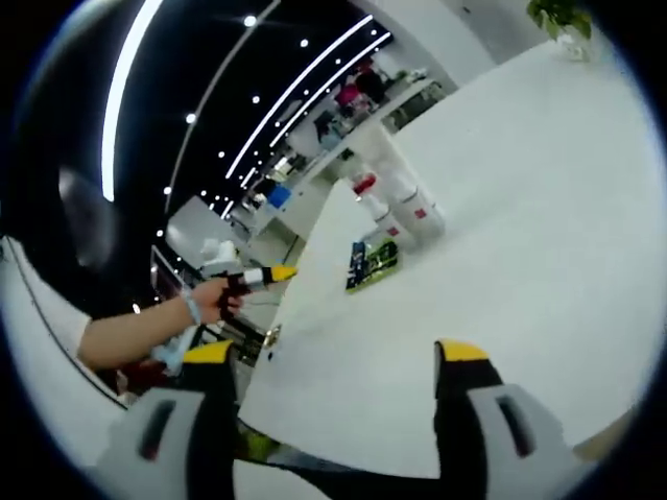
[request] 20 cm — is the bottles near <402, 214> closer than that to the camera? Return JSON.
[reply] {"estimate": false}
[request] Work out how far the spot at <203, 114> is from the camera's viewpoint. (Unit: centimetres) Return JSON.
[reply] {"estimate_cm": 254.9}
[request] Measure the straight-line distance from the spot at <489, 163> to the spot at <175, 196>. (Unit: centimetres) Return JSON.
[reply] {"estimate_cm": 485.2}
